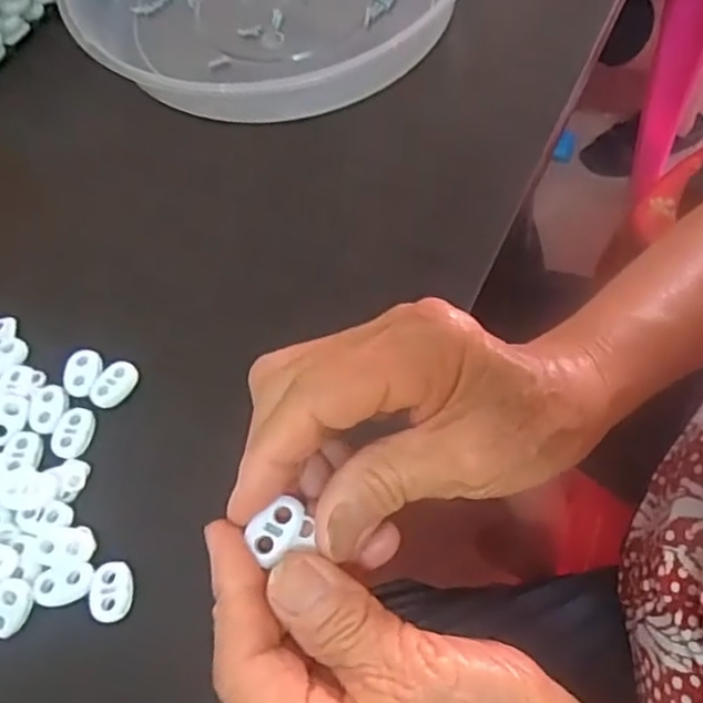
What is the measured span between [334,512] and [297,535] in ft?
0.049

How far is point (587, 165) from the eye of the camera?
131.6cm

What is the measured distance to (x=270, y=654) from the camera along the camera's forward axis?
193 mm

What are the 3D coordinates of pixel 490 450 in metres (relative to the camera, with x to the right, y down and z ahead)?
(0.043, 0.031, 0.207)

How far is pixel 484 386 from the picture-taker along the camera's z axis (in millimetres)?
205

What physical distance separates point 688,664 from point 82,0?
0.478 meters

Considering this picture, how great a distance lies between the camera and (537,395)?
21.3cm

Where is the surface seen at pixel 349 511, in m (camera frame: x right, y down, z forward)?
(0.000, 0.050, 0.213)

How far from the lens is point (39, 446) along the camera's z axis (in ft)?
1.046

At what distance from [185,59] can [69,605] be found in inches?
12.19

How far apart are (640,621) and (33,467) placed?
297 mm

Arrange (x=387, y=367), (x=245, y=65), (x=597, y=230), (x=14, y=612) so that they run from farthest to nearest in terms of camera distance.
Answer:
1. (x=597, y=230)
2. (x=245, y=65)
3. (x=14, y=612)
4. (x=387, y=367)

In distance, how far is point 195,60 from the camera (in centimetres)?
43.3

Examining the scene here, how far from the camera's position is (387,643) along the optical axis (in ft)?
0.638

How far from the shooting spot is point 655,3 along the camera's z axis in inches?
37.14

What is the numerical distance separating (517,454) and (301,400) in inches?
2.71

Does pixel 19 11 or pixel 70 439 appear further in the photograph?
pixel 19 11

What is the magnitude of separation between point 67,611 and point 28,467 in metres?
0.065

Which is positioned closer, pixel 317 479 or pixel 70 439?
pixel 317 479

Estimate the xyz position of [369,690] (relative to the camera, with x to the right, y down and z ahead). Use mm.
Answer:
(5, 94, 187)

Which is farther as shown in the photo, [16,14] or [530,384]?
[16,14]

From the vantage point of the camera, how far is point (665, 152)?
1.126m

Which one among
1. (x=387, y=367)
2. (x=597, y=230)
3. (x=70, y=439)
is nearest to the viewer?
(x=387, y=367)
